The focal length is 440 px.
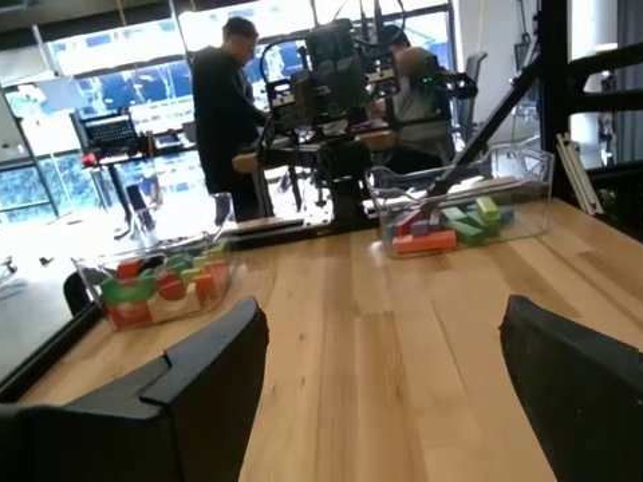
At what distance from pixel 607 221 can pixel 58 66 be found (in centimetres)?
450.3

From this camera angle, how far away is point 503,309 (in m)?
0.438

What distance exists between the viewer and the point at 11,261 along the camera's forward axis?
3916mm

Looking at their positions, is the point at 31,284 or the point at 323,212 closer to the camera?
the point at 323,212

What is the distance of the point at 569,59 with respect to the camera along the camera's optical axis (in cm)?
66.6

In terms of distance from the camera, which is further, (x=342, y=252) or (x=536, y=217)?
(x=342, y=252)

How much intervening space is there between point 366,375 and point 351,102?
35.2 cm

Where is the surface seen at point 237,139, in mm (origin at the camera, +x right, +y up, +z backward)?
(-356, 432, -1880)

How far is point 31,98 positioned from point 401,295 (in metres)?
4.326

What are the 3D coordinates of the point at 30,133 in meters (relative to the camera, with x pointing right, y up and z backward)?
(-2.500, 0.926, -3.833)

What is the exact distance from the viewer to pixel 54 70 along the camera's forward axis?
12.727 feet

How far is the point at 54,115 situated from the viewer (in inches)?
150.65

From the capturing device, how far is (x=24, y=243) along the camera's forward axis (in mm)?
3952

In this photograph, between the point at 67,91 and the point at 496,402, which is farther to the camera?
the point at 67,91

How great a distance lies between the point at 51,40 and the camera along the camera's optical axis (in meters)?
3.830

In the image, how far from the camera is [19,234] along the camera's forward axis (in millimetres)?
3950

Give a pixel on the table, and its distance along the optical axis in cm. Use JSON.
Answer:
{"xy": [366, 335], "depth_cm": 44.9}

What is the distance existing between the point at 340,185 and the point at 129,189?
11.569ft
